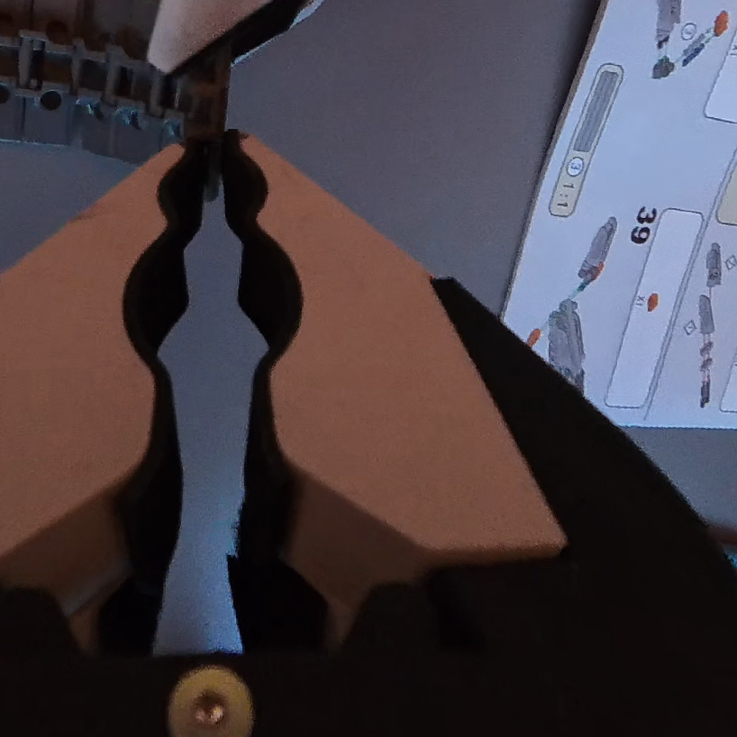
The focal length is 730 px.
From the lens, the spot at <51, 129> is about 0.153 m away.
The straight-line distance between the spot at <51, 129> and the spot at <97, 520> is 0.120 m.
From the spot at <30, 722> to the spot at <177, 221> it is 0.069 m.
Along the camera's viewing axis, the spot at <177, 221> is 0.104 m out.
